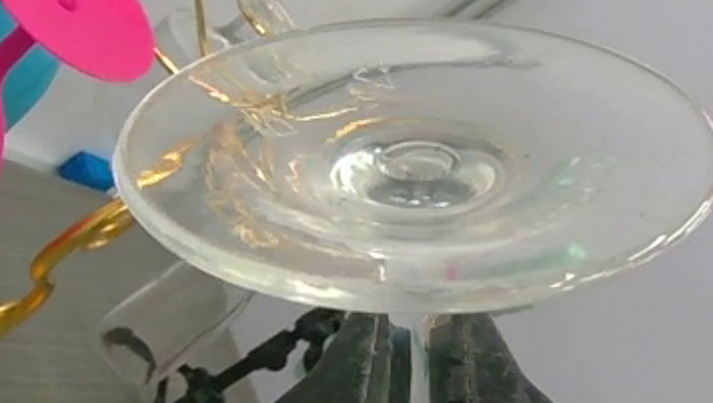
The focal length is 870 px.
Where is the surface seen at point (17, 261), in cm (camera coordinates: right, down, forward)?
(-28.4, 5.1, 75.4)

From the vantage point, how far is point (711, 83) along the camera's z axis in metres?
0.833

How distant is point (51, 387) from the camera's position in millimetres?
697

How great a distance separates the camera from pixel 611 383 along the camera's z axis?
2.661 ft

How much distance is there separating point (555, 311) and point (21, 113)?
0.561 m

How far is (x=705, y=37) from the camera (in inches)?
33.33

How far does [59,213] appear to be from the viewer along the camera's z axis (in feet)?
2.775

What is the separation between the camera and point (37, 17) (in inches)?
12.06

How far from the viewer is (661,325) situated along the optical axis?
2.632ft

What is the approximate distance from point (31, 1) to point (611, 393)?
0.666m

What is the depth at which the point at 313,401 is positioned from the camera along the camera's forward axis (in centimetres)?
9.9

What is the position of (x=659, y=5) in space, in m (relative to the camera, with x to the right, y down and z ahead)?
(0.316, -0.204, 0.876)

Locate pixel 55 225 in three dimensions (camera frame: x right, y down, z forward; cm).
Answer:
(-27.7, 2.3, 82.6)

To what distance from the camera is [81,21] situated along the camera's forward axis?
32.6 centimetres
